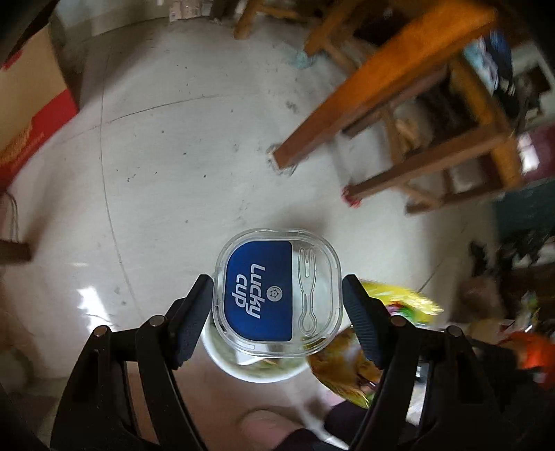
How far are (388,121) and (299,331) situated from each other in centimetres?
52.4

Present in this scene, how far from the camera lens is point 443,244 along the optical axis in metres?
0.765

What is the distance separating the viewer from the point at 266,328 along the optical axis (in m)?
0.095

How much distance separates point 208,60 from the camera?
432 mm

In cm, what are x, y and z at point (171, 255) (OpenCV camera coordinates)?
(-19.1, 5.8, 34.8)

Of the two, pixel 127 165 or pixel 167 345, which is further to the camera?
pixel 127 165

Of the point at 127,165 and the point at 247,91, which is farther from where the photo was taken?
the point at 247,91

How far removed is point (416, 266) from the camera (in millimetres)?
635

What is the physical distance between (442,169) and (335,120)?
22.4 centimetres

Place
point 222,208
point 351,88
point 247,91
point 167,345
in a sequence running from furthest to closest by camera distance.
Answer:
point 247,91 > point 222,208 > point 351,88 > point 167,345

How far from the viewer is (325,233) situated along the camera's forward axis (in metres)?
0.485

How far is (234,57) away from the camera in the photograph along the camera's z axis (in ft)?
1.526

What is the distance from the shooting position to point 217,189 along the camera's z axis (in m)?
0.400

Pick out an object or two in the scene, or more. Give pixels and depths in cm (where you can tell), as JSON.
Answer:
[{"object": "clear plastic Lucky Cup lid", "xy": [278, 291]}, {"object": "white round bin", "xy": [257, 369], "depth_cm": 22.2}]

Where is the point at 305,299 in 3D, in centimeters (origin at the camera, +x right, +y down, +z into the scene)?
(1.4, 3.8, 10.3)

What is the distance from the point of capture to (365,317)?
7.9cm

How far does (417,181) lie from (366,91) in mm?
644

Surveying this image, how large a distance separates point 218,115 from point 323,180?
29.5 centimetres
